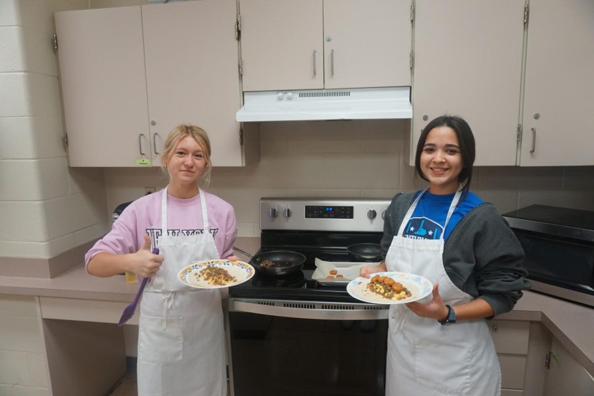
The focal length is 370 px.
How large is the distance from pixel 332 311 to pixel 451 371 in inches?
17.6

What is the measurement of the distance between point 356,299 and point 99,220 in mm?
1656

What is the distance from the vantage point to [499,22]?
62.1 inches

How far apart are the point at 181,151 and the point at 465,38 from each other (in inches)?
51.0

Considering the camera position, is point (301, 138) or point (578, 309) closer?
point (578, 309)

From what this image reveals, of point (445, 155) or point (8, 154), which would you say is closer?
point (445, 155)

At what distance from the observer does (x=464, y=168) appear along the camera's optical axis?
1123 mm

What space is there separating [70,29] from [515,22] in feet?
6.79

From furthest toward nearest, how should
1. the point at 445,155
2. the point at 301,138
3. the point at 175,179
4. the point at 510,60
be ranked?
the point at 301,138
the point at 510,60
the point at 175,179
the point at 445,155

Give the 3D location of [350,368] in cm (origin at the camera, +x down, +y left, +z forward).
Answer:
(70, -22, 152)

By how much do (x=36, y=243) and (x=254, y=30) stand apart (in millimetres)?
1463

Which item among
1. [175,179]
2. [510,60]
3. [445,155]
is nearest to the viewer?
[445,155]

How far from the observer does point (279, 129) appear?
84.0 inches

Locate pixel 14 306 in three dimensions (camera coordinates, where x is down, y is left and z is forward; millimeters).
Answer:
(537, 1398, 1824)

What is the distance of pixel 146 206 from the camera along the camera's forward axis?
1337mm

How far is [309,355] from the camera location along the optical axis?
1.54m

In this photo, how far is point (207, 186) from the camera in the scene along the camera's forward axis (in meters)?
2.22

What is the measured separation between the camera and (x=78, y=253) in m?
1.99

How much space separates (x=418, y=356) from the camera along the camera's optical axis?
1.20m

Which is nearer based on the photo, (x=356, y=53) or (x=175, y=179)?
(x=175, y=179)

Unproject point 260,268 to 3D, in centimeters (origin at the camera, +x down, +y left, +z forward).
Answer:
(30, 16, 157)

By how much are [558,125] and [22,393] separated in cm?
291

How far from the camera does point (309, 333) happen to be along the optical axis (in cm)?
151
